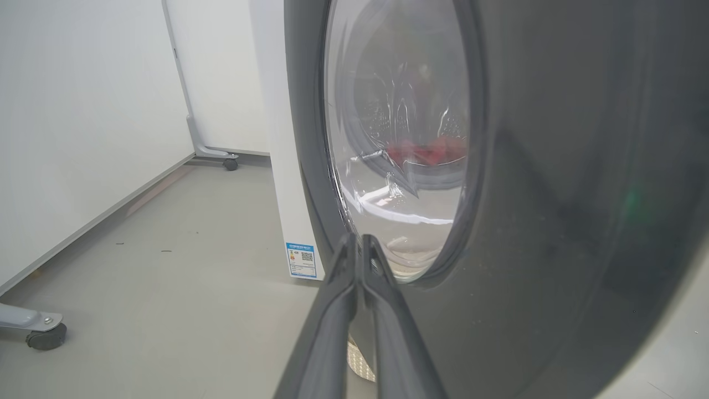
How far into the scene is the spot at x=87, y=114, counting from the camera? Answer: Roughly 66.4 cm.
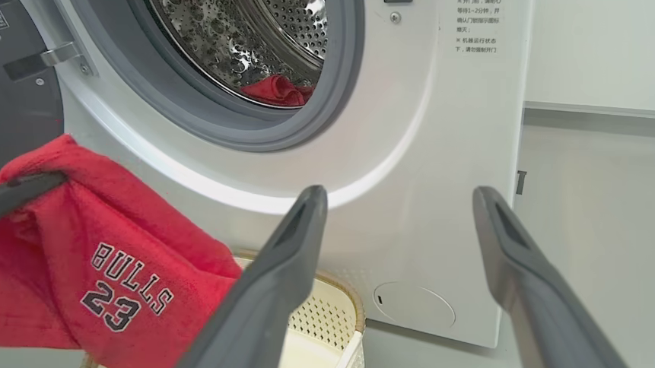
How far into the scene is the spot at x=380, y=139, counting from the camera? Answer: Roughly 32.9 cm.
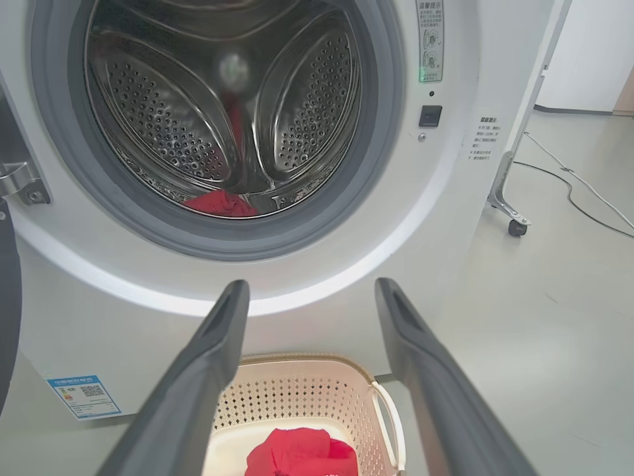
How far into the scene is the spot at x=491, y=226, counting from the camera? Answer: Roughly 104.2 cm.
